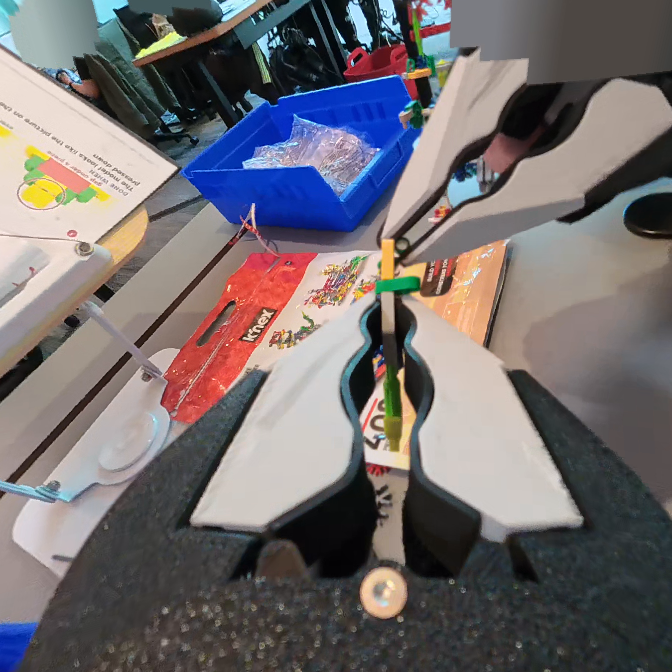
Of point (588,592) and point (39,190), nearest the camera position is point (588,592).
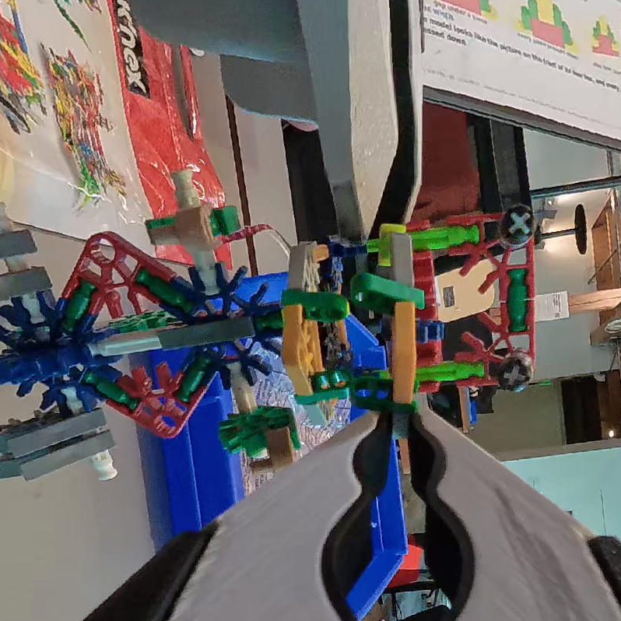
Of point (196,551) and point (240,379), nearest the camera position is point (196,551).
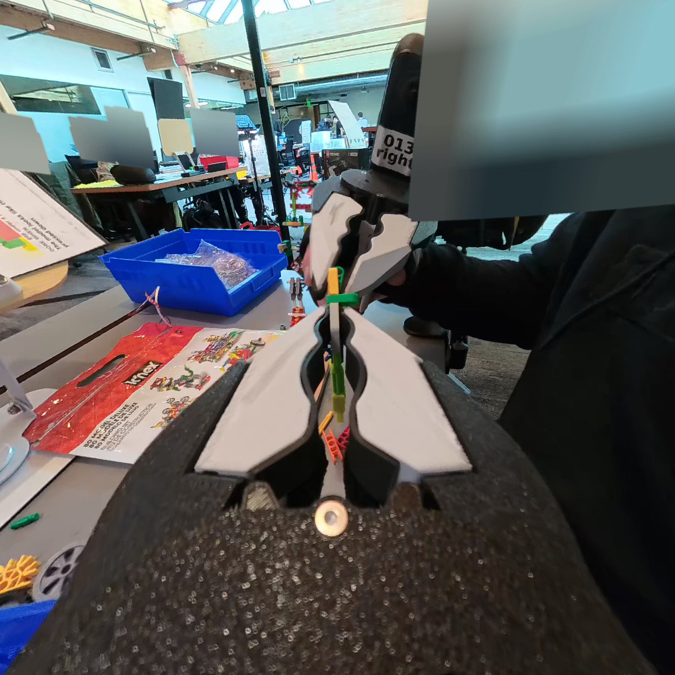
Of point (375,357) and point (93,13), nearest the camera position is point (375,357).
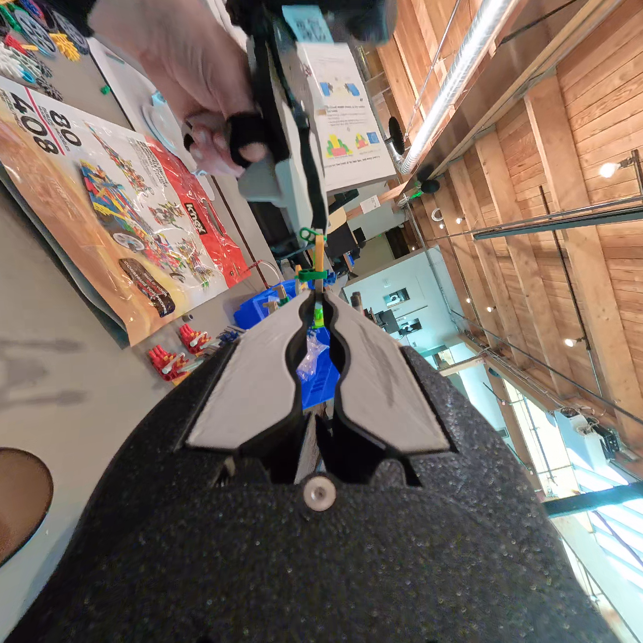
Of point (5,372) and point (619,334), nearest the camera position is point (5,372).
